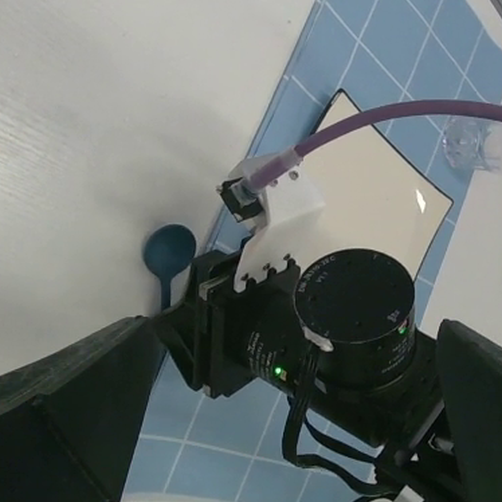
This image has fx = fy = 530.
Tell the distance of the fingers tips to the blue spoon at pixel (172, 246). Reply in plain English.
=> The distance separating the blue spoon at pixel (172, 246) from the fingertips is 286 mm.
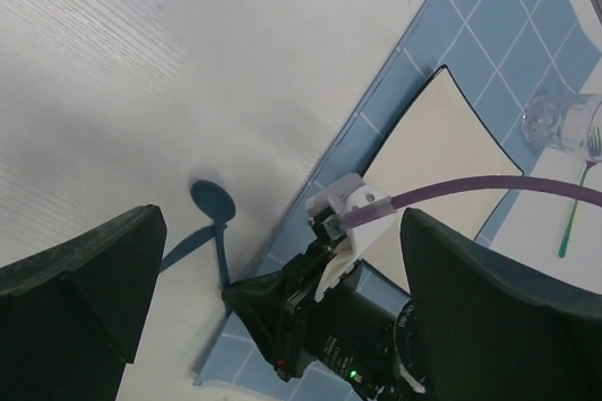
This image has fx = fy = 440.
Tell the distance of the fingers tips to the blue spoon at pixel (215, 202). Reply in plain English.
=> The distance separating the blue spoon at pixel (215, 202) from the fingertips is 243 mm.
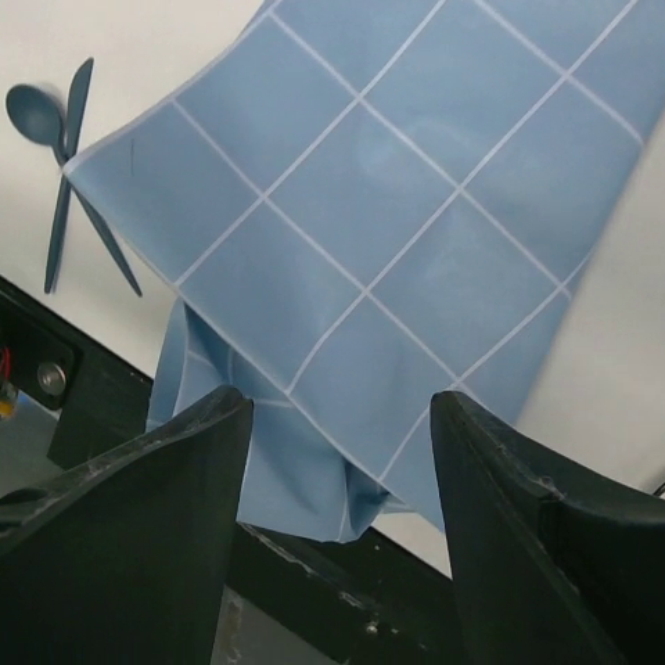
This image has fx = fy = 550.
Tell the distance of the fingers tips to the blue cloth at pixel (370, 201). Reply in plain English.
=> The distance separating the blue cloth at pixel (370, 201) from the fingertips is 213 mm.
